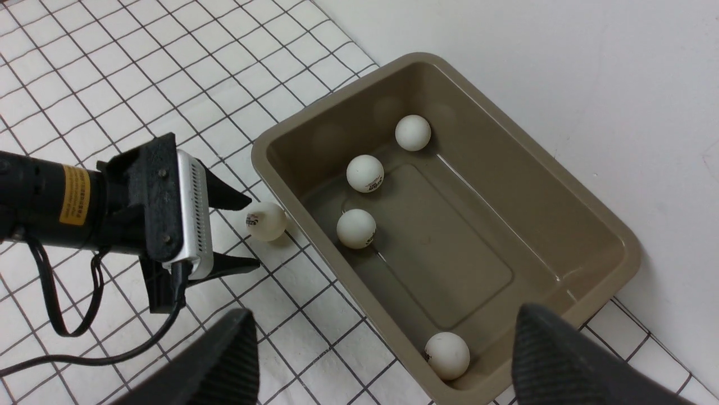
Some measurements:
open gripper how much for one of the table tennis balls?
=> around 4.1 cm
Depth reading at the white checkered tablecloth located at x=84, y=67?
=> around 63.7 cm
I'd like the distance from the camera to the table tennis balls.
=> around 53.3 cm
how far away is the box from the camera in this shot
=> around 50.8 cm
